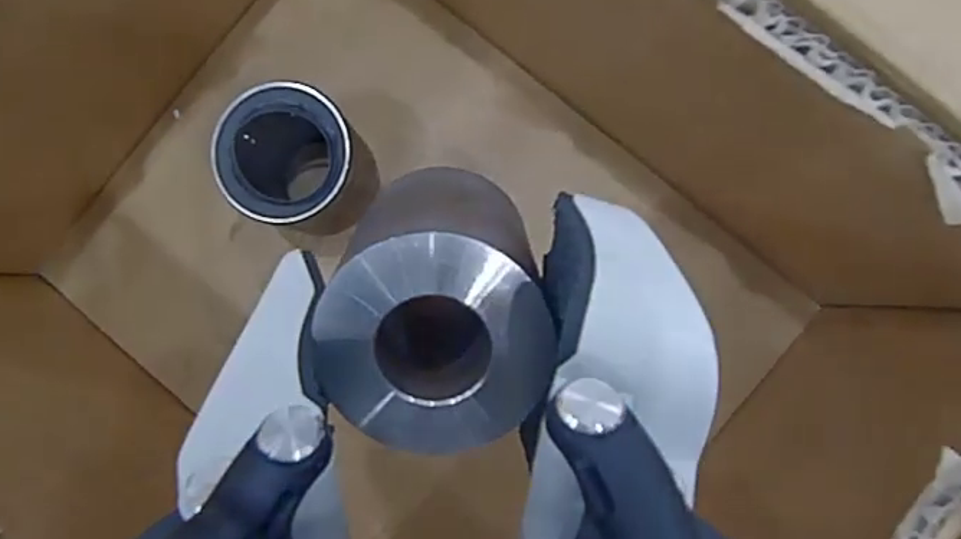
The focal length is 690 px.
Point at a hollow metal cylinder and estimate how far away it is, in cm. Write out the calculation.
Pixel: (432, 331)
Endpoints: (314, 347), (538, 282)
Size in the image = √((538 − 314)² + (347 − 282)²) = 233 px
Physical size ≈ 3.5 cm
Depth = focal length × physical size ÷ size in the image = 690 × 3.5 ÷ 233 = 10.4 cm
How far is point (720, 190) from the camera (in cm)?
26.6
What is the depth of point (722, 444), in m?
0.288
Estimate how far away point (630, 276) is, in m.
0.098
